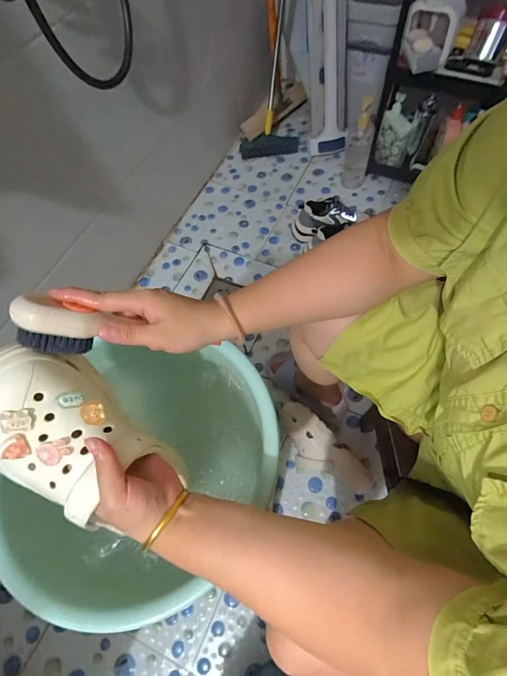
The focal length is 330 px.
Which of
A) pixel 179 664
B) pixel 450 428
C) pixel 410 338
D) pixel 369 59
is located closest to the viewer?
pixel 450 428

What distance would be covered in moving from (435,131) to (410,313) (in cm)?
95.8

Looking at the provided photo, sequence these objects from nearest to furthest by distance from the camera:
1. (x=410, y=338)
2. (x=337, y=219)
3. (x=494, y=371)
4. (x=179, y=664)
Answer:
1. (x=494, y=371)
2. (x=410, y=338)
3. (x=179, y=664)
4. (x=337, y=219)

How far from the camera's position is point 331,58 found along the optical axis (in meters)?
0.99

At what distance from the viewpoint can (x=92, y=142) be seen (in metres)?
0.78

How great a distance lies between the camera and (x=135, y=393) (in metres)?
0.56

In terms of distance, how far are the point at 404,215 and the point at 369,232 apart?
0.04 meters

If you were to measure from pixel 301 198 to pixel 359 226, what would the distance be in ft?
2.73

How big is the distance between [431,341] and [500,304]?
0.16 meters

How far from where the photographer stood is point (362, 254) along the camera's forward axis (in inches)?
12.64

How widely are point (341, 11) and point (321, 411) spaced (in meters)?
1.09

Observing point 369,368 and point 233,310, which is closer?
point 233,310

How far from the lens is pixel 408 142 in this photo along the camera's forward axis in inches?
39.01

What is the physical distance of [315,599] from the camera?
0.22 metres

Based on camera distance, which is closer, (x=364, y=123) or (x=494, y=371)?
(x=494, y=371)

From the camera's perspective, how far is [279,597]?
22.9 cm

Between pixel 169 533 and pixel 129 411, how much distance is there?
282 millimetres

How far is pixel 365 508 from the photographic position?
1.243 feet

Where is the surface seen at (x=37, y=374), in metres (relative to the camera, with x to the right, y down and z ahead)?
(-0.174, 0.031, 0.276)

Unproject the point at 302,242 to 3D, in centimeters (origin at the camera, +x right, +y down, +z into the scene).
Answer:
(15.1, -28.6, 101.2)

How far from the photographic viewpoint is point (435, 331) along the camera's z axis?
367mm

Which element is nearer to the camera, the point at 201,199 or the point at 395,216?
the point at 395,216

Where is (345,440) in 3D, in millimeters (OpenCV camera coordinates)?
(220, 247, 762)
